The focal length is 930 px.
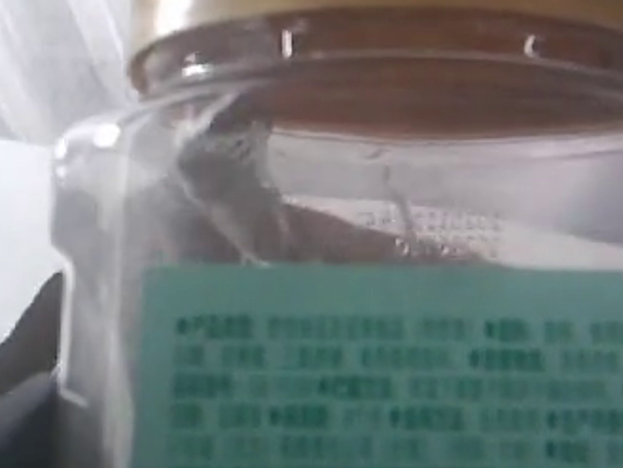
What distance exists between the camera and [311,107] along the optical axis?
0.284 feet

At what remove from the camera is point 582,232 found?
0.277 ft

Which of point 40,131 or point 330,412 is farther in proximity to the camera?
point 40,131

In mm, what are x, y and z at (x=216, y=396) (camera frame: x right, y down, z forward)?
(-8, 14, 84)

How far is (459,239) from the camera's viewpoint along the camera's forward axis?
0.09 metres

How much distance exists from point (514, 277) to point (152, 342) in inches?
1.29

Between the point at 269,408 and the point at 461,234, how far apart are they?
0.02 meters

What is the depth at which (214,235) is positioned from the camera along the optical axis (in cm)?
8.6

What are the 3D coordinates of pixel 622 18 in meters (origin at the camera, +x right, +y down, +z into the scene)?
(0.029, -0.020, 0.085)

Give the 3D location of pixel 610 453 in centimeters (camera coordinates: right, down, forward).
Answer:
(2.7, 2.0, 8.2)

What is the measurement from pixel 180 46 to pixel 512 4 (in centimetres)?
3.2

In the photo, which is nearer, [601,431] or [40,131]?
[601,431]

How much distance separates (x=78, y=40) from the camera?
1.05 metres

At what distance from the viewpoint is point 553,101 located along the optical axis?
0.09 m

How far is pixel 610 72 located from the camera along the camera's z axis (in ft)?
0.28

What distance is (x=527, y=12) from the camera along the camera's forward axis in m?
0.08

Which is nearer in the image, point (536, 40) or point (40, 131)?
point (536, 40)

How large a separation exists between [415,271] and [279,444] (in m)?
0.02

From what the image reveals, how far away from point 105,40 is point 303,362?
0.99m

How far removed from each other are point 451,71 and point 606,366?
0.03 meters

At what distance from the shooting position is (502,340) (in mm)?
83
